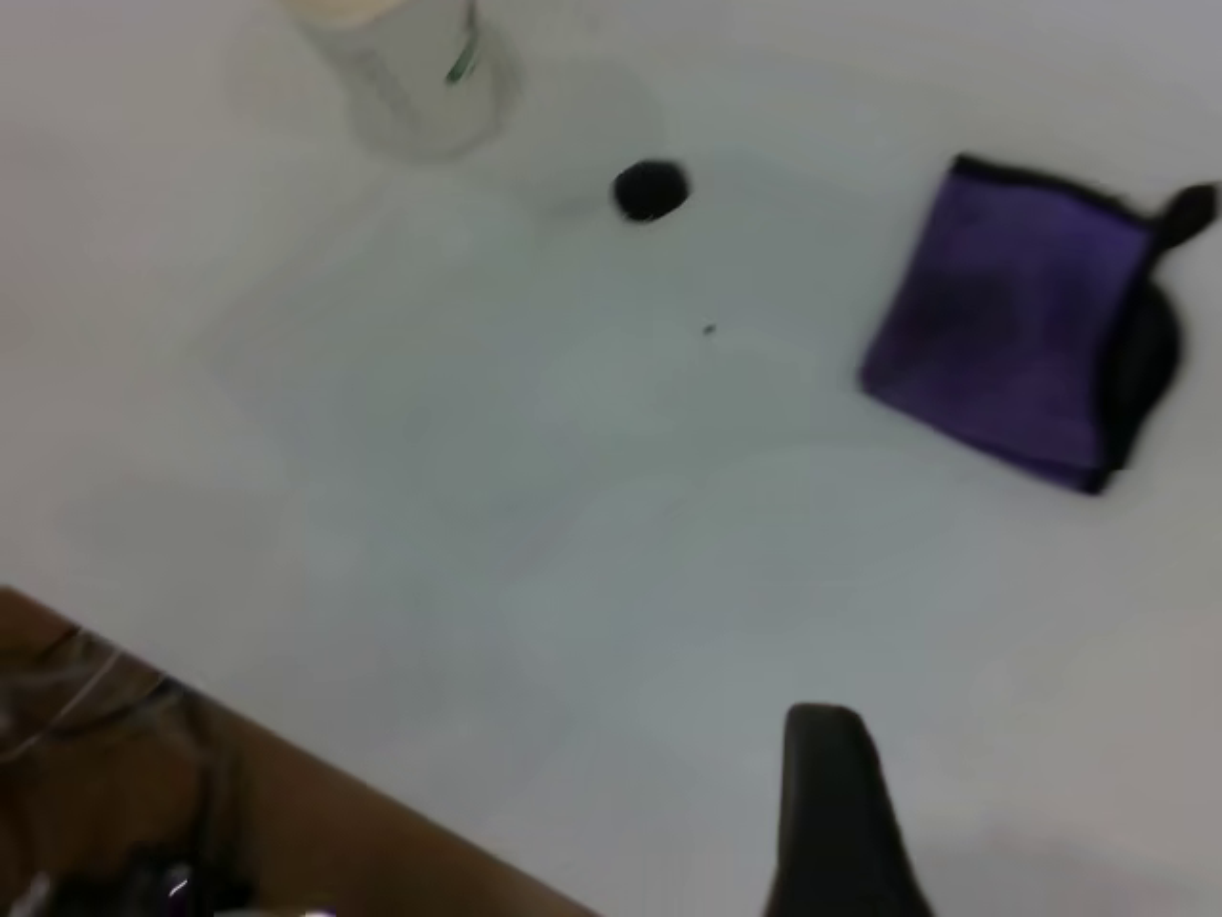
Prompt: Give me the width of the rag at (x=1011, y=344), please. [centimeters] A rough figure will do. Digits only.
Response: 11

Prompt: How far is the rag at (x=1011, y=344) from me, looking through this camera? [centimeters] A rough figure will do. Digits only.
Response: 48

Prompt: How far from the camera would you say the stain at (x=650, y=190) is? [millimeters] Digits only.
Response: 547

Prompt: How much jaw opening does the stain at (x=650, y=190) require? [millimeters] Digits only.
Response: 36

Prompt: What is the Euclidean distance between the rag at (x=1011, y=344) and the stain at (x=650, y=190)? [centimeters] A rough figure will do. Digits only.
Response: 18

